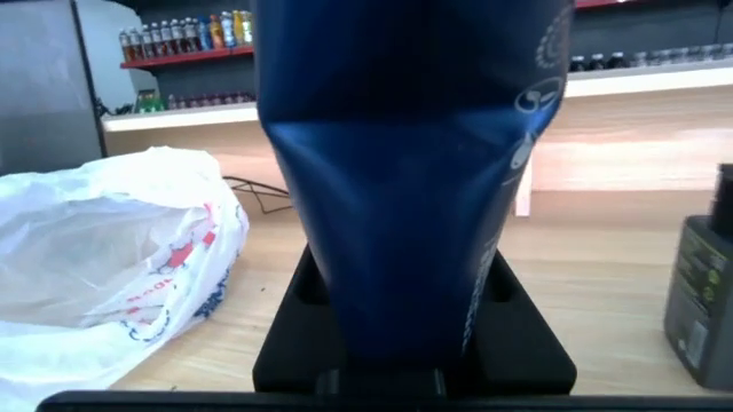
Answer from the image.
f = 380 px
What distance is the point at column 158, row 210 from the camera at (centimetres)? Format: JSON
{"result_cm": 52.3}
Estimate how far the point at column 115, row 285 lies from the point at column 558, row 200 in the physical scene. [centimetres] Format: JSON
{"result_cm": 60.5}
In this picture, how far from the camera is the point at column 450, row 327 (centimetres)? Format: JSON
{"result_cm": 6.7}
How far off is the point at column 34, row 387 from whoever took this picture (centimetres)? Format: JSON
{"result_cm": 27.7}
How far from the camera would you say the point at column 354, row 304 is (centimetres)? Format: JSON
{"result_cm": 6.5}
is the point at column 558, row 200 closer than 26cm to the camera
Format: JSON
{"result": false}
